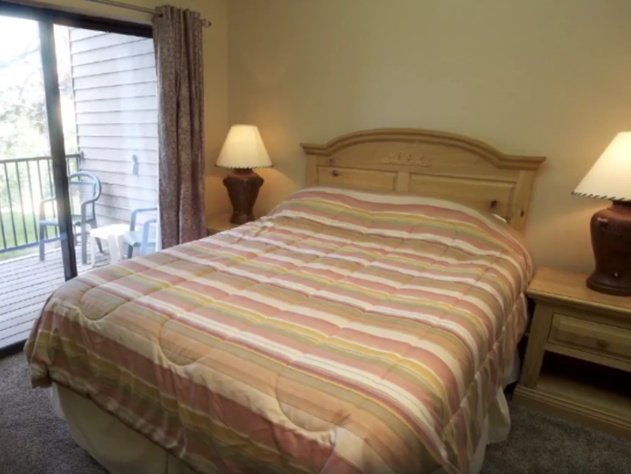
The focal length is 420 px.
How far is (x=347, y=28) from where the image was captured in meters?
2.70

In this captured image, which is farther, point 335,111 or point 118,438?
point 335,111

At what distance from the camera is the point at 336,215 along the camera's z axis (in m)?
2.43

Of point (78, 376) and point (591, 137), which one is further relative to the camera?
point (591, 137)

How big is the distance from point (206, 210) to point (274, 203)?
0.55 meters

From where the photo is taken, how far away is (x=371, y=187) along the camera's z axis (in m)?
2.74

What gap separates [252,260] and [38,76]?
1837mm

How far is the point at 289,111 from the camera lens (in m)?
3.05

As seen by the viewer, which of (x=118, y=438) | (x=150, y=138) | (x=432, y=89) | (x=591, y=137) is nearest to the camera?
(x=118, y=438)

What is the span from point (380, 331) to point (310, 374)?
306 millimetres

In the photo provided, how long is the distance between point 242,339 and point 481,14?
2162mm

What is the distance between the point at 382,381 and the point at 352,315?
364 mm

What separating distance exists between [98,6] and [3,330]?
2.04 metres

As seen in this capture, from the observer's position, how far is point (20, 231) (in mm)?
3258

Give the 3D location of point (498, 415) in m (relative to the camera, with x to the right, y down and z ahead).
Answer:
(0.77, 0.74, 1.72)

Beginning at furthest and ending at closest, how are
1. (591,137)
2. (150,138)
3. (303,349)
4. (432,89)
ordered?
(150,138) → (432,89) → (591,137) → (303,349)

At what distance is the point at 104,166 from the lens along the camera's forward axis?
318 centimetres

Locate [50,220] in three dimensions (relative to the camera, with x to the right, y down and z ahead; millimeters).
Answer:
(-1939, -123, 3104)

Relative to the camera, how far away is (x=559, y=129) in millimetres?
2169

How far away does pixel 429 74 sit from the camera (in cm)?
247

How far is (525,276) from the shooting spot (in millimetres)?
2006

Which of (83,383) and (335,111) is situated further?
(335,111)

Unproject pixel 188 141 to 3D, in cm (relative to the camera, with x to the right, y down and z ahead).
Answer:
(-86, -64, 284)
